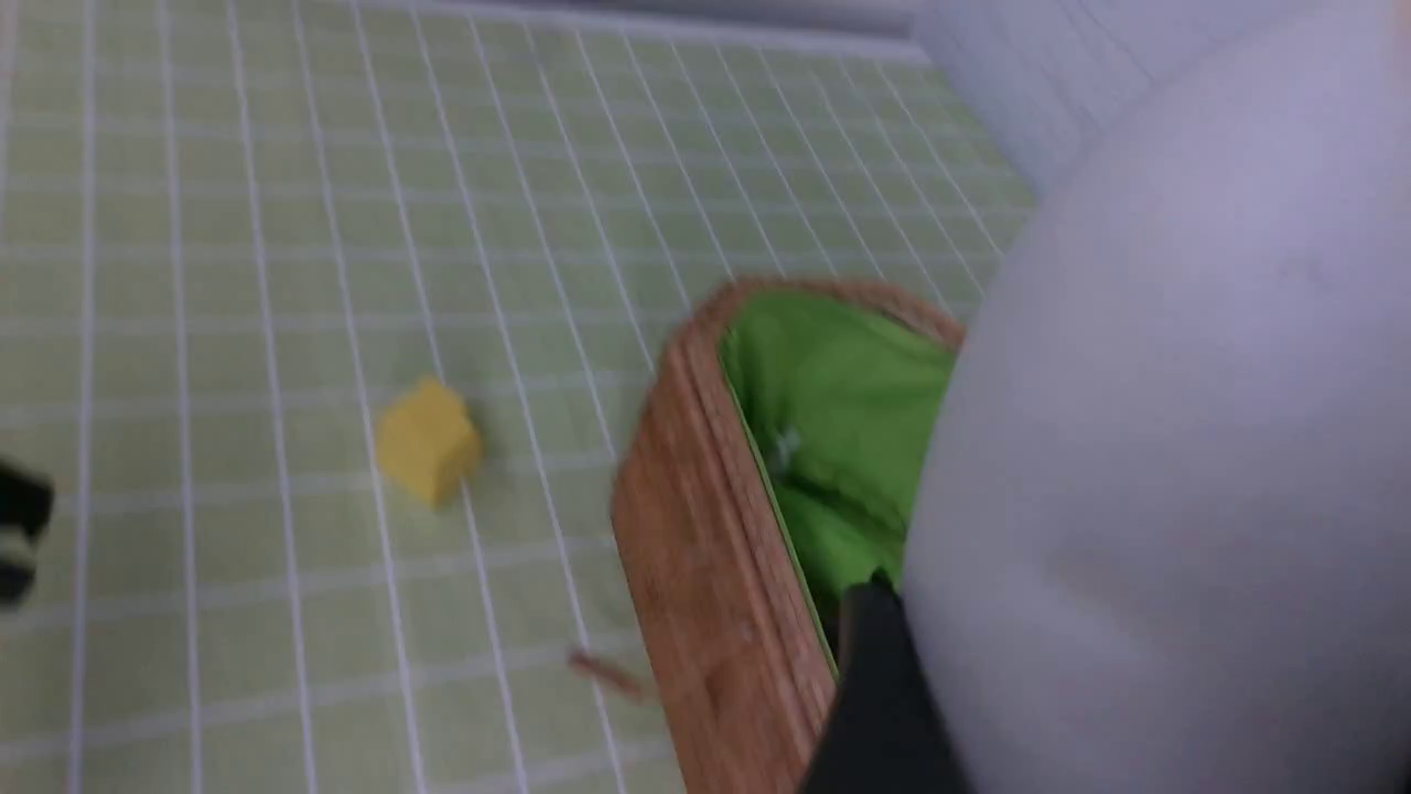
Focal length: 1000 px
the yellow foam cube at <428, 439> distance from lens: 0.493 meters
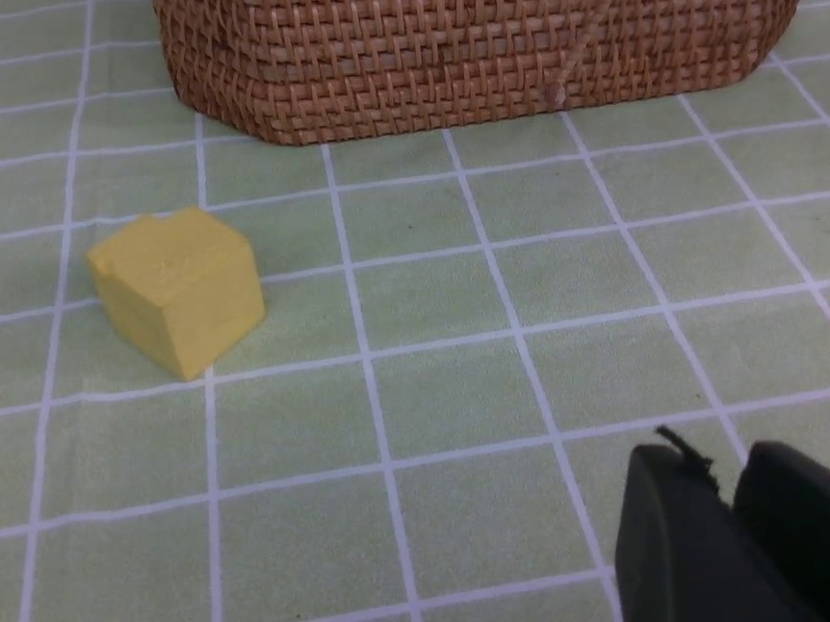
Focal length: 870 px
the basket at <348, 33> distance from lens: 0.308 meters
